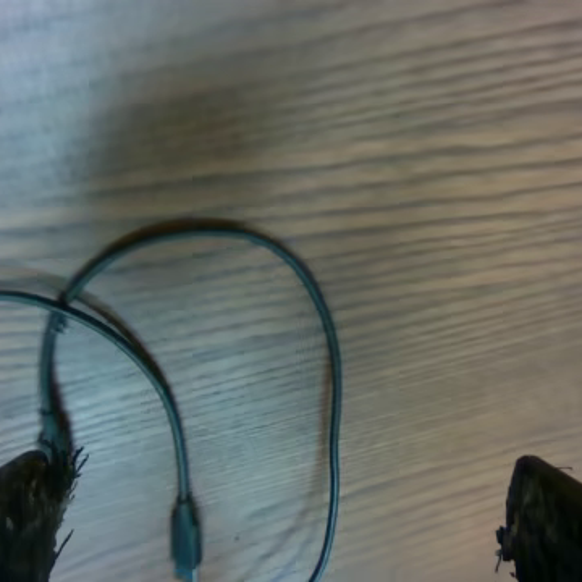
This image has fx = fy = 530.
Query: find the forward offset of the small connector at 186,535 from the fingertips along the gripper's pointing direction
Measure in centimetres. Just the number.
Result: 10.2
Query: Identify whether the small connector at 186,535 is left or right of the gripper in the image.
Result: left
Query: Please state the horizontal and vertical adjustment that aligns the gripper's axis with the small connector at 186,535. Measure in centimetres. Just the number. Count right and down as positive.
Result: [-4.9, 13.6]
